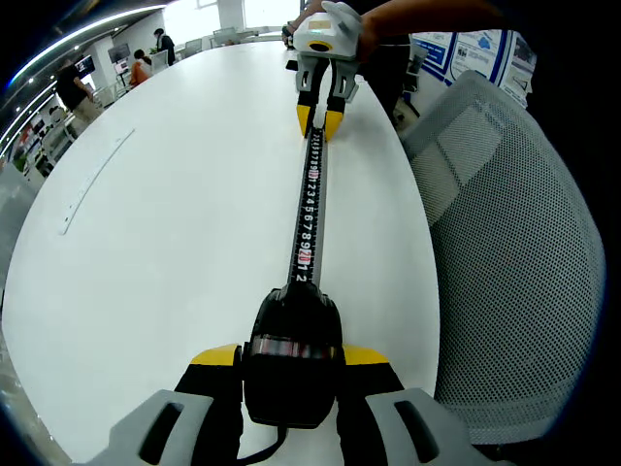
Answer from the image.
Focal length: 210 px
Please report the distance between the lens and the surface at <360, 306>.
7 inches
I need to know: is the surface at <425, 245> nearer the camera than the surface at <145, 147> is?
yep
Now determine: the surface at <193, 198> or the surface at <287, 92>, which is farther from the camera?
the surface at <287, 92>
what depth is the surface at <408, 171> at
9 inches
How far does the surface at <202, 171> lie from the point of view of this shot?
10 inches
